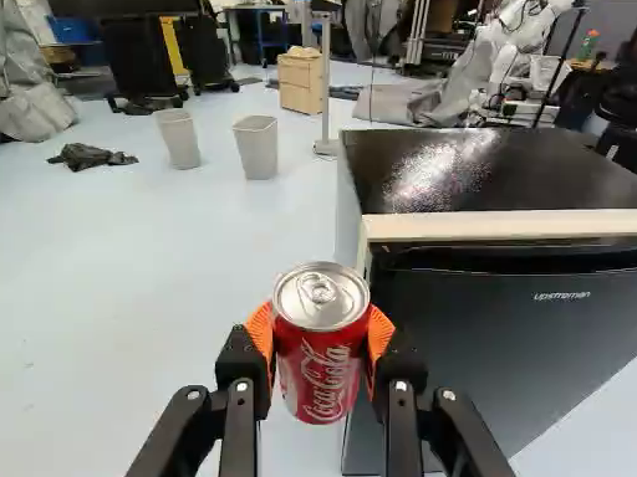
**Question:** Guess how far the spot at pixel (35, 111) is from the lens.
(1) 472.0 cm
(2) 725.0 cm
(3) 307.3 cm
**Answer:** (3)

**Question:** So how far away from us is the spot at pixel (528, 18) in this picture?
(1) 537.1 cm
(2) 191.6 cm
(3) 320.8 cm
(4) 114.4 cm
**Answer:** (2)

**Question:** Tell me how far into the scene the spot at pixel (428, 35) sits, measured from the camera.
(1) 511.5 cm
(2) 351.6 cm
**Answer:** (1)

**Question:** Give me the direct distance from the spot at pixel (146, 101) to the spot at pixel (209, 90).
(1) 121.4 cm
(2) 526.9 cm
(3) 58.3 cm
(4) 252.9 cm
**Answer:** (1)

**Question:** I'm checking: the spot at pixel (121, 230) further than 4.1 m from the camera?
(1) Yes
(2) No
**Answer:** (2)

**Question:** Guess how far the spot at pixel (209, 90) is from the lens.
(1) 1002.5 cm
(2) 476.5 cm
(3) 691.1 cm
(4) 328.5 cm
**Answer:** (2)

